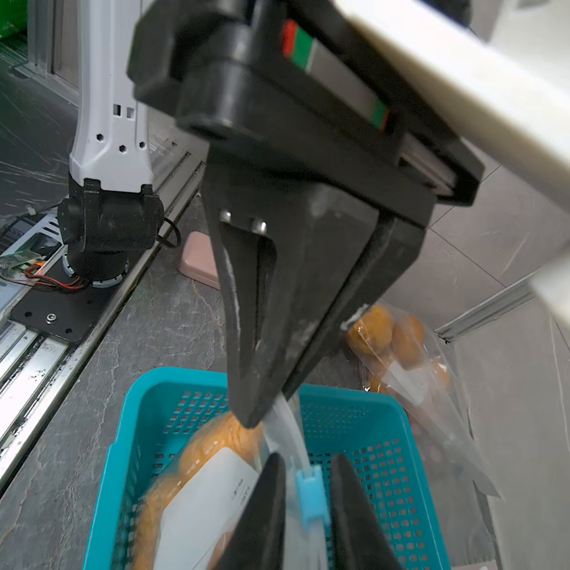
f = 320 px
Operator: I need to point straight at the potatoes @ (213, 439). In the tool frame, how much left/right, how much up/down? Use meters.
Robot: Left 0.070 m, then down 0.101 m.
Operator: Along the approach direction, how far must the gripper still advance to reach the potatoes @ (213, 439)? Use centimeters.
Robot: Approx. 9.1 cm.
